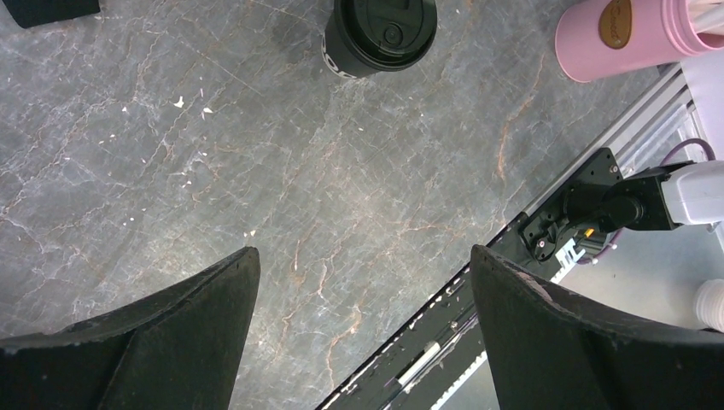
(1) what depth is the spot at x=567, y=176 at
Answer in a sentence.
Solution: The depth of the spot at x=567, y=176 is 21.1 inches.
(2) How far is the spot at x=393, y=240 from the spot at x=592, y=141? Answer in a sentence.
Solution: Between the spot at x=393, y=240 and the spot at x=592, y=141, the distance is 13.7 inches.
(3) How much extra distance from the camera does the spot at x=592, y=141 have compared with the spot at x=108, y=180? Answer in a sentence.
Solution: Relative to the spot at x=108, y=180, the spot at x=592, y=141 is further back by 8.3 inches.
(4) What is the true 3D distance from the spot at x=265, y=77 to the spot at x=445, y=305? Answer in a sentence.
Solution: The Euclidean distance from the spot at x=265, y=77 to the spot at x=445, y=305 measures 13.7 inches.
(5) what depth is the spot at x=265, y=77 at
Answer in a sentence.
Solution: The photo places the spot at x=265, y=77 at a depth of 14.7 inches.
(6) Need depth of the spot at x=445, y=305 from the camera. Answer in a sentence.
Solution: Relative to the camera, the spot at x=445, y=305 sits at a depth of 19.0 inches.
